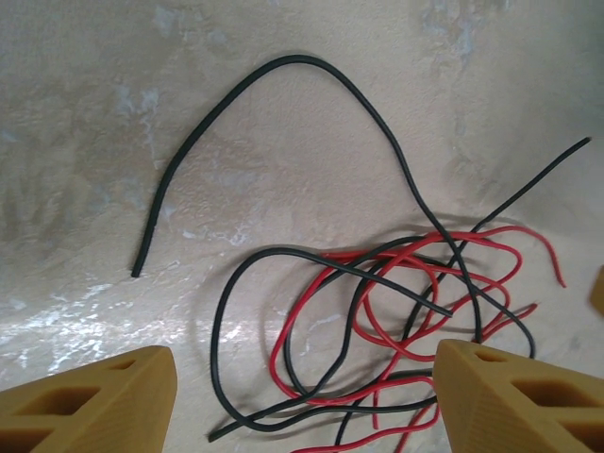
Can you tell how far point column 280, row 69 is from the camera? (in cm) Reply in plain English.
15.2cm, roughly.
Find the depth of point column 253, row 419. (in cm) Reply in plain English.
The camera is 17.6cm from point column 253, row 419.
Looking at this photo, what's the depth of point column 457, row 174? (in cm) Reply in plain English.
21.7cm, roughly.
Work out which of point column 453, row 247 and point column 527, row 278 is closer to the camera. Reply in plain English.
point column 453, row 247
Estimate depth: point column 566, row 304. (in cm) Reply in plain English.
It's roughly 32.0cm from the lens.
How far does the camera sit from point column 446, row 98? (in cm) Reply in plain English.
Looks like 20.2cm.
